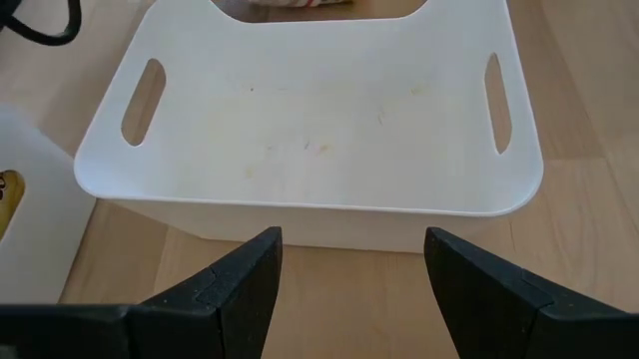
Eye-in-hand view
Which of the two, the point at column 508, row 201 or the point at column 48, row 49, is further from the camera? Answer: the point at column 48, row 49
depth from camera for the point at column 601, row 263
(in centimetres) Answer: 17.4 centimeters
depth check: the point at column 360, row 36 beyond the point at column 126, row 17? Answer: nope
which one closer to camera, the point at column 328, row 84 or the point at column 282, row 199? Answer: the point at column 282, row 199
Please compute the straight-line distance between the point at column 282, row 199 and the point at column 601, row 263. (in centimetres) Answer: 18.4 centimeters
